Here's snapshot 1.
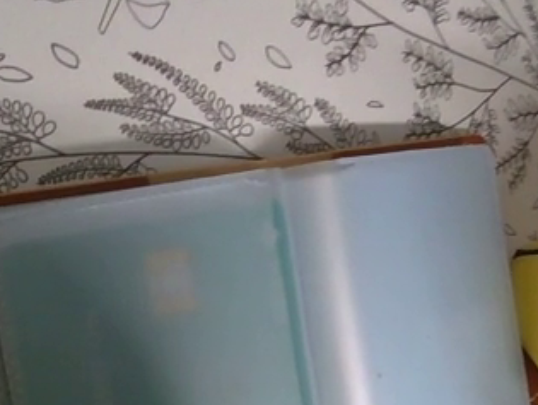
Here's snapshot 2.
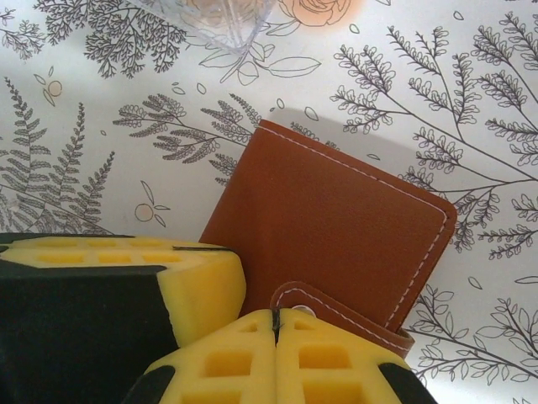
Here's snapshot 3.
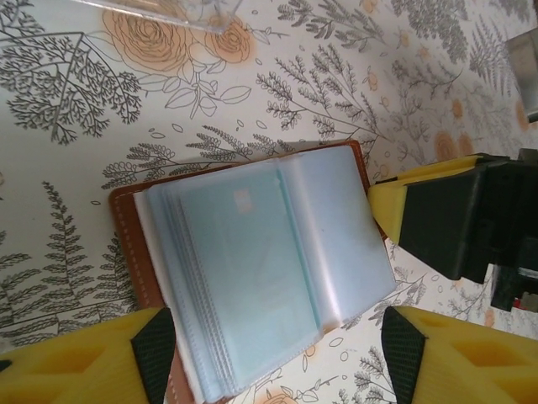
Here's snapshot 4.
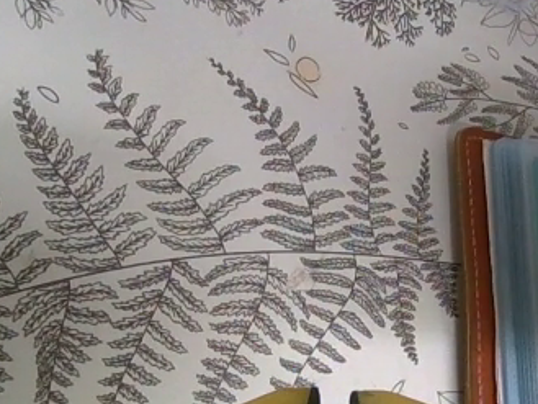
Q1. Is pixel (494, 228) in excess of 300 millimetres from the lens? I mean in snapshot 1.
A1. No

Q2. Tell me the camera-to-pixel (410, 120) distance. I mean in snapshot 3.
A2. Roughly 267 millimetres.

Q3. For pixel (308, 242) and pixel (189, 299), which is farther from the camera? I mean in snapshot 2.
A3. Pixel (308, 242) is the more distant one.

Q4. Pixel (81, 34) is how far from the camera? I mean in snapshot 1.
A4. Somewhere near 117 millimetres.

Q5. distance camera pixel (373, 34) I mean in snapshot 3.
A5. About 251 millimetres from the camera.

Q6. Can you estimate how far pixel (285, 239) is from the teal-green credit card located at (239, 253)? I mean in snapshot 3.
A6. About 28 millimetres.

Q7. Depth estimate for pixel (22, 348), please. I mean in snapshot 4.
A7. Roughly 136 millimetres from the viewpoint.

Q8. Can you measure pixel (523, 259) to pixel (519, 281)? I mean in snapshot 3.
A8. It comes to 17 millimetres.

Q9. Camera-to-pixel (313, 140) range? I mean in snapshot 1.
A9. Roughly 149 millimetres.

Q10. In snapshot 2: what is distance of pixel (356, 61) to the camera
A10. Around 127 millimetres.

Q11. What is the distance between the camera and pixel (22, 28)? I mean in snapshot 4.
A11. Roughly 148 millimetres.

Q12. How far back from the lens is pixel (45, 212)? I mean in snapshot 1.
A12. Looks like 96 millimetres.

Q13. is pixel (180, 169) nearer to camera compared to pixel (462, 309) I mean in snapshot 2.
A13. No

